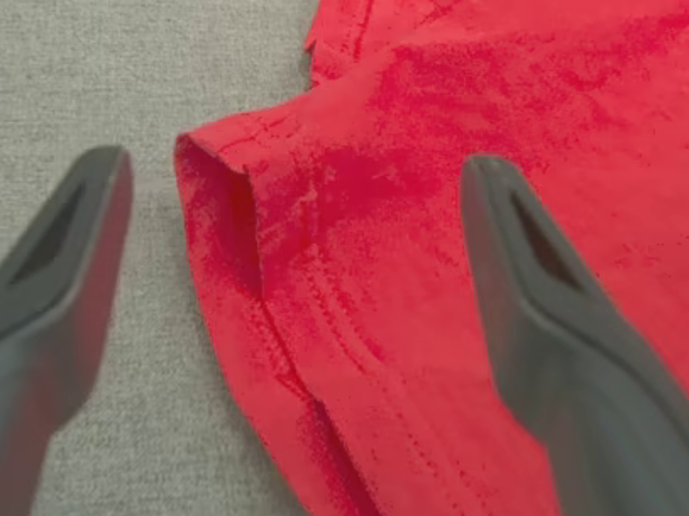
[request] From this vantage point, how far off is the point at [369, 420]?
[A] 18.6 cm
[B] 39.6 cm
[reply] [A] 18.6 cm
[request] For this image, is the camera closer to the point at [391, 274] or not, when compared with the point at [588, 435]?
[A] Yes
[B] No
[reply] [B] No
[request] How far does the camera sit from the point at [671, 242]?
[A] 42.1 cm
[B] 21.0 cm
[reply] [B] 21.0 cm
